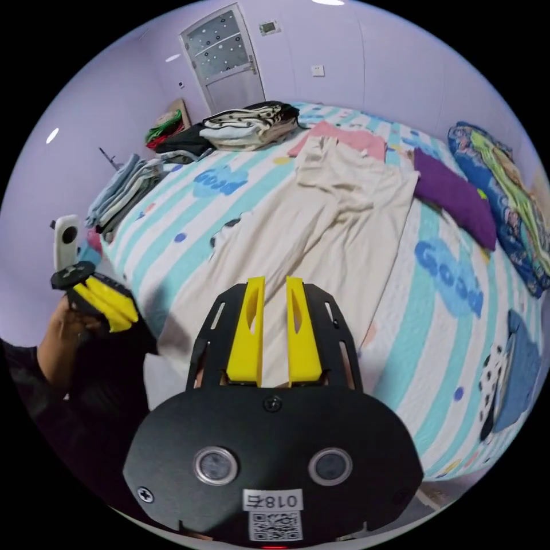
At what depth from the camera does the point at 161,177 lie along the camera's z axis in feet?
1.868

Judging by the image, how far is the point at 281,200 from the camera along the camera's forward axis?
36.1cm

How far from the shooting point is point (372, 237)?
282 millimetres

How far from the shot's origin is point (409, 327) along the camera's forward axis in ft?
0.692

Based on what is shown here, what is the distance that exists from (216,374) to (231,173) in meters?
0.597

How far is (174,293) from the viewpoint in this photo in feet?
0.994

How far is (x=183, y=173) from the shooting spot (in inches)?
21.45

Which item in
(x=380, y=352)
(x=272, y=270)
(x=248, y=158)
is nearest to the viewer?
(x=380, y=352)

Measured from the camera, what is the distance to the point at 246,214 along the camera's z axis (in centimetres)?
36.5

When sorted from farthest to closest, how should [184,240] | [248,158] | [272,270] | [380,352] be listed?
[248,158] → [184,240] → [272,270] → [380,352]

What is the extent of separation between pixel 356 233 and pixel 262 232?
190 millimetres

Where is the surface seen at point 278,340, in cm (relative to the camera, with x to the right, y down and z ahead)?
(0.5, 9.0, 23.1)

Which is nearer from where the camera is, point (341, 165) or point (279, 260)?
point (279, 260)

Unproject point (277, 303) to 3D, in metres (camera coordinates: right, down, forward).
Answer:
(0.005, 0.038, 0.261)

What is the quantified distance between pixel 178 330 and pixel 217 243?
0.658 ft

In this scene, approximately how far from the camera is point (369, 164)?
36.6 centimetres

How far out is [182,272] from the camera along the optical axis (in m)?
0.320

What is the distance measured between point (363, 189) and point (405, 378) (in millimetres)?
419

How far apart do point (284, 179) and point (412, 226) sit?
36.0 centimetres

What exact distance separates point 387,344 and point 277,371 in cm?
17.7

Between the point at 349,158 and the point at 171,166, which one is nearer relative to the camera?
the point at 349,158

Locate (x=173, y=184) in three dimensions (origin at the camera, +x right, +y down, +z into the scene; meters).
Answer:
(-0.409, -0.384, 0.514)
